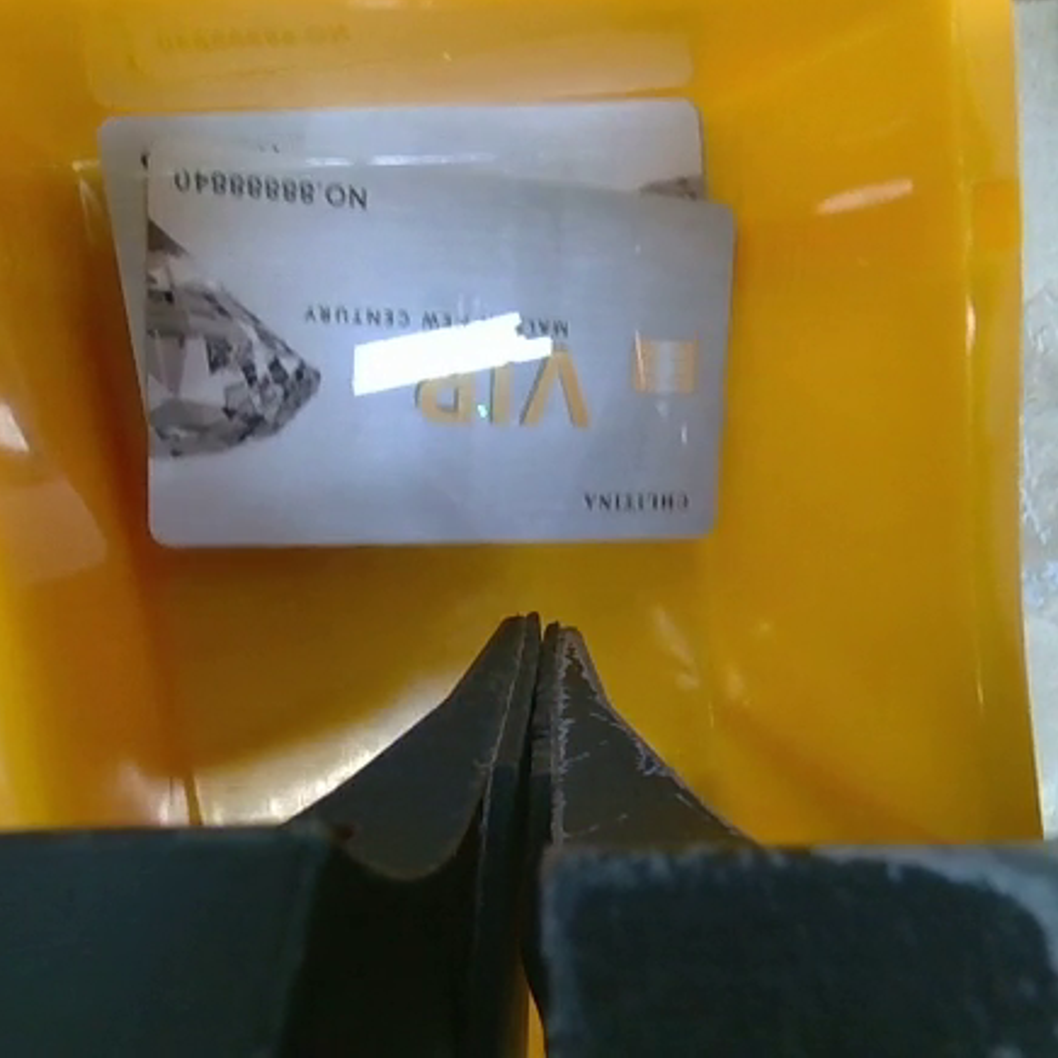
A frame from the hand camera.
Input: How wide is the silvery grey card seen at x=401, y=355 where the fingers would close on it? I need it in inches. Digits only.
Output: 2.2
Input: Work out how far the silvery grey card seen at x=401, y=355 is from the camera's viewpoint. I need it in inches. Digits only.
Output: 5.7
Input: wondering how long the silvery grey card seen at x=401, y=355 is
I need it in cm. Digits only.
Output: 9.1
